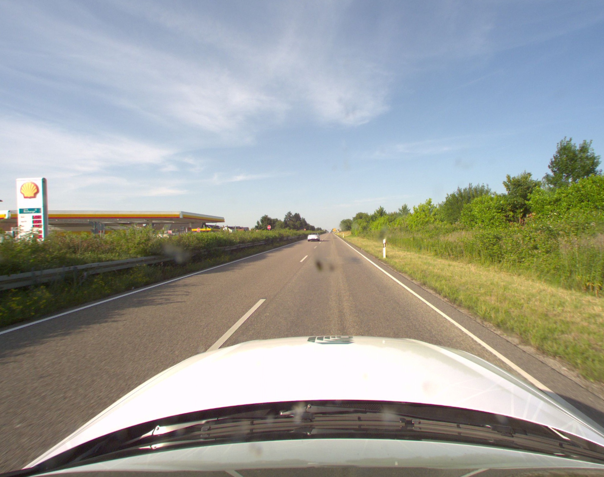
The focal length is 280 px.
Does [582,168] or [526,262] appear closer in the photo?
[526,262]

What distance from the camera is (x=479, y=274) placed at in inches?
358

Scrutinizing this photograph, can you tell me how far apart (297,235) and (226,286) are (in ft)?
147

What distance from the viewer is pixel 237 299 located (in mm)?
6689

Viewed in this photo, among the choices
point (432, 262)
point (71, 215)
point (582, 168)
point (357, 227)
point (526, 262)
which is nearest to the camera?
point (526, 262)

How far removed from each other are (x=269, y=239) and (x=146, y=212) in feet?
90.2

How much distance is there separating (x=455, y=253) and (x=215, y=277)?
1245 cm

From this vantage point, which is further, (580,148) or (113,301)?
(580,148)

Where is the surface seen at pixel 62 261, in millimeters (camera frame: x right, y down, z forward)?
(-5651, 537, 7184)

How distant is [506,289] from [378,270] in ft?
15.3

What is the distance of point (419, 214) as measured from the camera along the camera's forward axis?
135ft

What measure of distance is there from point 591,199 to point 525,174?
962 cm

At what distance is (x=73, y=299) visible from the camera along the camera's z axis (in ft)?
21.9

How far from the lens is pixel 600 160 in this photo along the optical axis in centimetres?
1871

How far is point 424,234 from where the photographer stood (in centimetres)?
2647

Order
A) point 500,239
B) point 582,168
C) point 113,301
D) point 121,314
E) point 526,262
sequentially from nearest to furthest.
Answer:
point 121,314 < point 113,301 < point 526,262 < point 500,239 < point 582,168

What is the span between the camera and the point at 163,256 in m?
10.9

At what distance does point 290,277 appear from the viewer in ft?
31.0

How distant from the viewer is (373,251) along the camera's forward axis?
19679 millimetres

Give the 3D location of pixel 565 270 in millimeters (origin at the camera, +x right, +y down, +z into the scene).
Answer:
(8052, 977, 7797)

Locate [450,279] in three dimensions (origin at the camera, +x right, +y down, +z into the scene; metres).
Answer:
(4.65, 1.25, 8.32)

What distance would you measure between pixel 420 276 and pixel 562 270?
4204mm

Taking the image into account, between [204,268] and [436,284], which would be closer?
[436,284]
